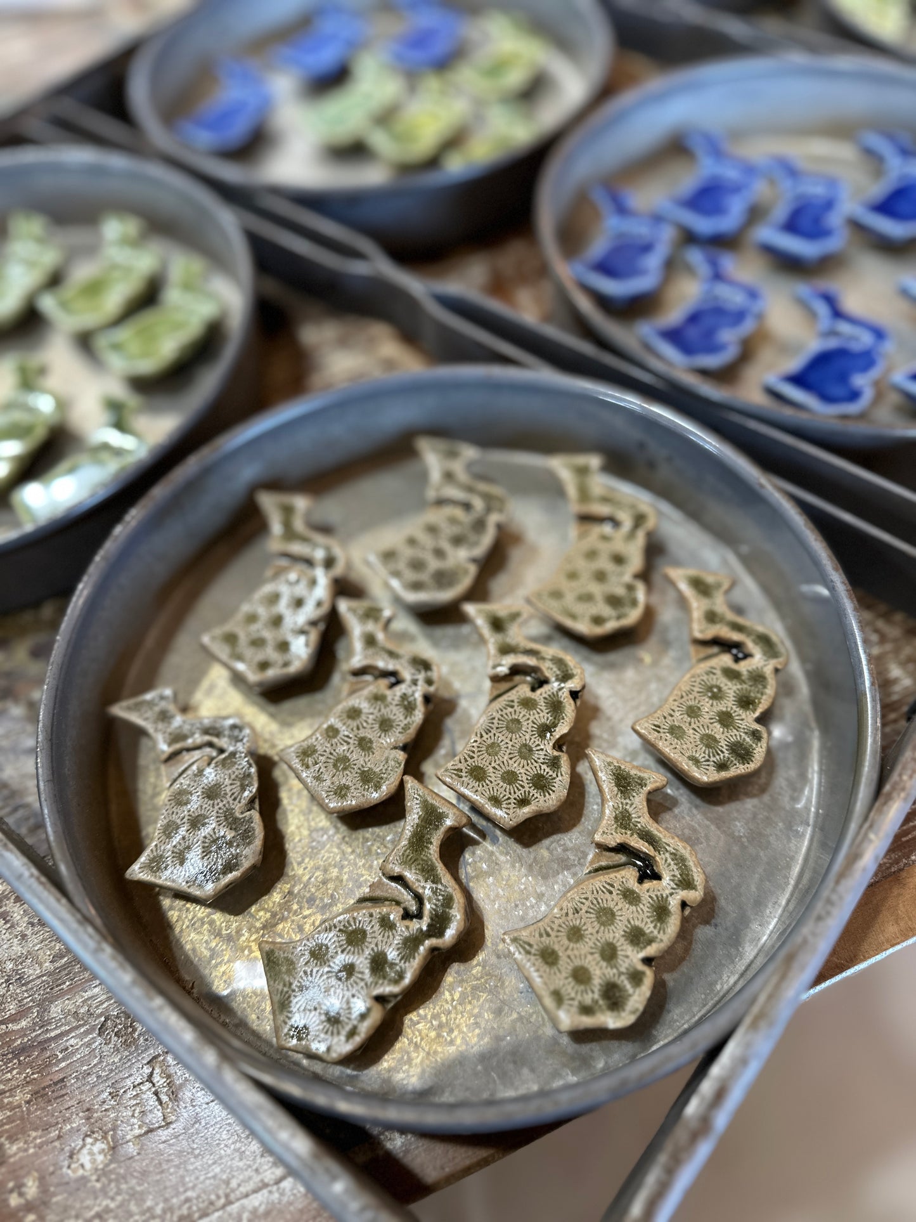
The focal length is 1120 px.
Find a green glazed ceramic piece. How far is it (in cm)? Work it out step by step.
Pixel: (370, 940)
Endpoints: (292, 1050), (463, 813)
Size in pixels = sqrt((463 - 292)^2 + (1050 - 813)^2) = 292 px
Actual size ≈ 7.8 cm
Distance from the camera = focal length * actual size / size in pixels = 1120 * 7.8 / 292 = 29.9 cm
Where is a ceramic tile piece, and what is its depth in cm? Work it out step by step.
Pixel: (611, 912)
Endpoints: (572, 1029), (657, 772)
Size in pixels = sqrt((657 - 572)^2 + (1029 - 772)^2) = 271 px
Actual size ≈ 7.2 cm
Distance from the camera = focal length * actual size / size in pixels = 1120 * 7.2 / 271 = 29.8 cm
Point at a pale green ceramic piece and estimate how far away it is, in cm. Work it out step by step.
Pixel: (82, 468)
Endpoints: (21, 520), (137, 406)
Size in pixels = sqrt((137 - 21)^2 + (520 - 406)^2) = 163 px
Actual size ≈ 5.9 cm
Distance from the camera = focal length * actual size / size in pixels = 1120 * 5.9 / 163 = 40.5 cm
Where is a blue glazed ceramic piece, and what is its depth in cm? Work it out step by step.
Pixel: (833, 359)
Endpoints: (819, 415), (837, 291)
Size in pixels = sqrt((837 - 819)^2 + (415 - 291)^2) = 125 px
Actual size ≈ 4.6 cm
Distance from the camera = focal length * actual size / size in pixels = 1120 * 4.6 / 125 = 41.2 cm
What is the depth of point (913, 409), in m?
0.411
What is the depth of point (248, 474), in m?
0.395
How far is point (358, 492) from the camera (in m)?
0.412
